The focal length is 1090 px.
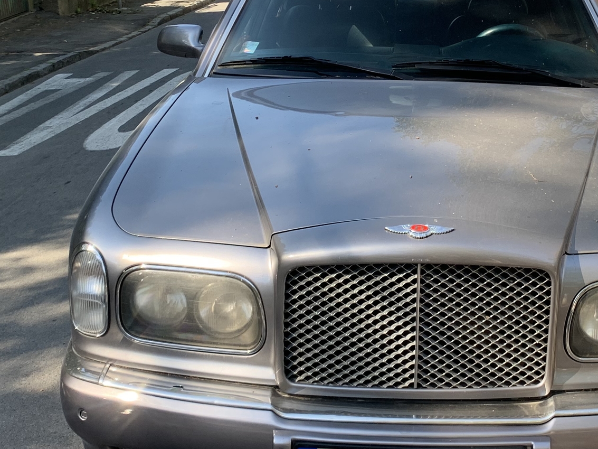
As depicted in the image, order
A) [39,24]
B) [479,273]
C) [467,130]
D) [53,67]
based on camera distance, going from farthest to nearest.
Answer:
[39,24], [53,67], [467,130], [479,273]

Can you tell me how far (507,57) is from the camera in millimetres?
4265

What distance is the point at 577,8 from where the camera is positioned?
4.47 metres

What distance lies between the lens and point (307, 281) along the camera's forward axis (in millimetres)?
2858

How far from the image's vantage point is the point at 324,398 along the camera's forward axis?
115 inches

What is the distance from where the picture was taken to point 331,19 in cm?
449

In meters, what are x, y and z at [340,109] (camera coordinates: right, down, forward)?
(0.14, -0.40, 3.76)

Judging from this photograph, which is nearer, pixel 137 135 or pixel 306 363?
pixel 306 363

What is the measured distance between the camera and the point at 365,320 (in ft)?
9.40

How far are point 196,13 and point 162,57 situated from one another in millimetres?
6937

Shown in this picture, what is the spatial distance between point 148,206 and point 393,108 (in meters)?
1.01

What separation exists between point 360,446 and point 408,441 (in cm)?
12

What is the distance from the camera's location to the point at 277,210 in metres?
3.01

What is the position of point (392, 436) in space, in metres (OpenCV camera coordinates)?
(0.24, 0.53, 2.79)

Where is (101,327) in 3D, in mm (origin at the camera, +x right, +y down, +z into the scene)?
(-536, 279, 3091)

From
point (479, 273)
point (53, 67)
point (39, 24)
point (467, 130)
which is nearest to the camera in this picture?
point (479, 273)

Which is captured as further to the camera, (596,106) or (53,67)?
(53,67)

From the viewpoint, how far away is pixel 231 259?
291 centimetres

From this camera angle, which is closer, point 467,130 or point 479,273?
point 479,273

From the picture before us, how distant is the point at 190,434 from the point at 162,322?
312 millimetres

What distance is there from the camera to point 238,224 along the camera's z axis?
300 centimetres

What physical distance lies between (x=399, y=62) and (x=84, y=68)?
397 inches

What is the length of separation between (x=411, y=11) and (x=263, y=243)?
194 centimetres
